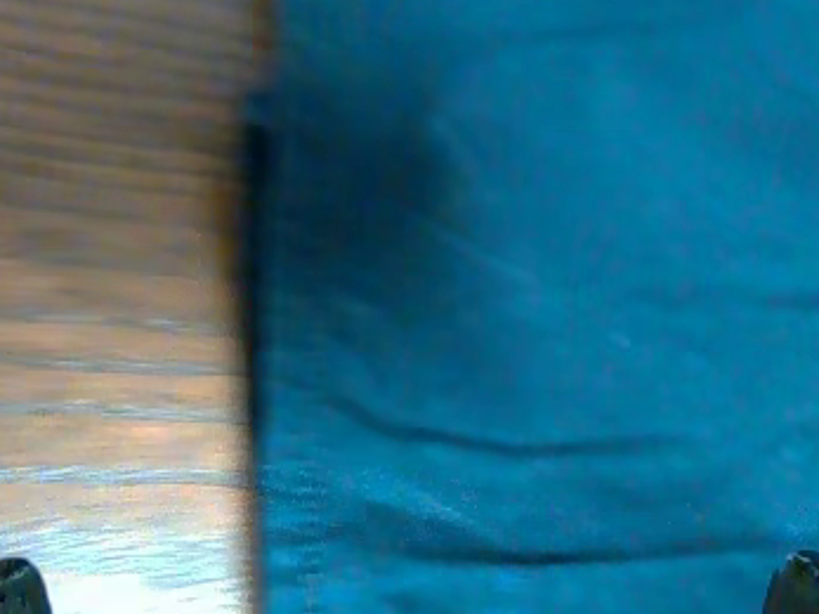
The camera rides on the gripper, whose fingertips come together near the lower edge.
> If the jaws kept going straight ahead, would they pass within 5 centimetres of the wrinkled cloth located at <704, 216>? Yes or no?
no
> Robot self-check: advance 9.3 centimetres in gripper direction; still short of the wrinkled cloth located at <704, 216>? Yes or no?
yes
